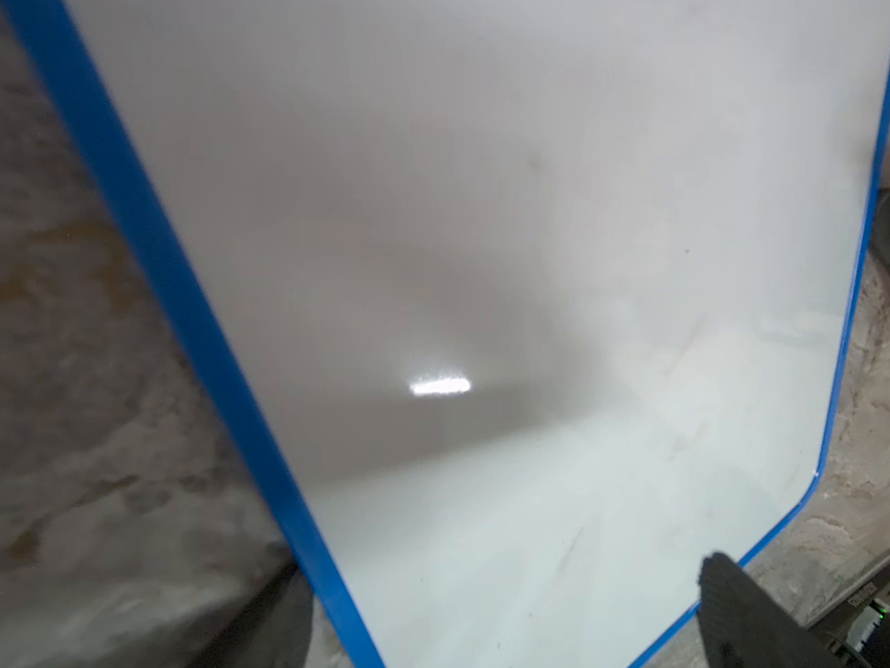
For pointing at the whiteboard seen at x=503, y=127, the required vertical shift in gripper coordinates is up.
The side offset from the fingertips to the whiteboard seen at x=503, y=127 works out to 0.1 cm to the left.
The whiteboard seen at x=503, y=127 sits 8.4 cm from the camera.
